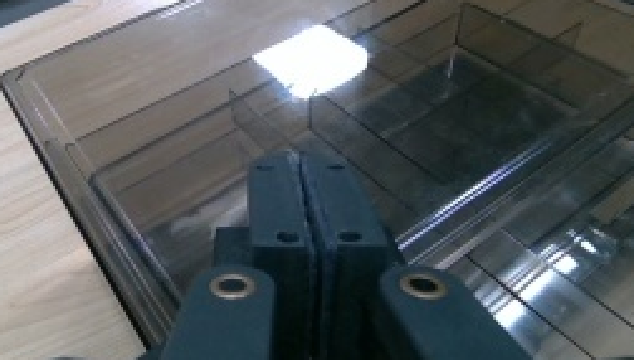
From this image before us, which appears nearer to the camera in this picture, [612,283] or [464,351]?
[464,351]

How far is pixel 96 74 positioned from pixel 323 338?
0.445ft

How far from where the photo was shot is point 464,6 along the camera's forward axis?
28.6 centimetres

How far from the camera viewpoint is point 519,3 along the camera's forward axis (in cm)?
27.3

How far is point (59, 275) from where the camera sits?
8.99 inches

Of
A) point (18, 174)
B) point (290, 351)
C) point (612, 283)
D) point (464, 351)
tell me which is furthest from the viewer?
point (18, 174)

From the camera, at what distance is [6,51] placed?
34.6 cm

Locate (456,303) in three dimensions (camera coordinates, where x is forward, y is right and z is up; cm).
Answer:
(7.0, 1.7, -1.5)

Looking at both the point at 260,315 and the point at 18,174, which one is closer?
the point at 260,315

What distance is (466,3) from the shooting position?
0.937 feet

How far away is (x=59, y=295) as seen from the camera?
0.727 feet

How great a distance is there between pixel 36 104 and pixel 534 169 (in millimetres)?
131

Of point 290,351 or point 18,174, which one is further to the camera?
point 18,174

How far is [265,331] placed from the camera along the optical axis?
2.47 inches

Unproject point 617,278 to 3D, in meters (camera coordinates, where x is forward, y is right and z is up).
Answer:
(0.233, 0.116, -0.038)

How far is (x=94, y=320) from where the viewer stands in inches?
8.44

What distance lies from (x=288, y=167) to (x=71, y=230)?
0.582 ft

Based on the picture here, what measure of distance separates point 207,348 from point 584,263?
0.214 metres

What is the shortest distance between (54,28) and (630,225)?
0.359m

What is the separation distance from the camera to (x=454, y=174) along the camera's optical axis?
252 mm

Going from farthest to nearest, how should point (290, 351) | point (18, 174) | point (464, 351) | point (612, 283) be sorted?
point (18, 174), point (612, 283), point (290, 351), point (464, 351)

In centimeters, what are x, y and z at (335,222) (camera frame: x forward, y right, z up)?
(8.7, 0.3, -0.7)

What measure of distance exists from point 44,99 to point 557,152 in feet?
0.445
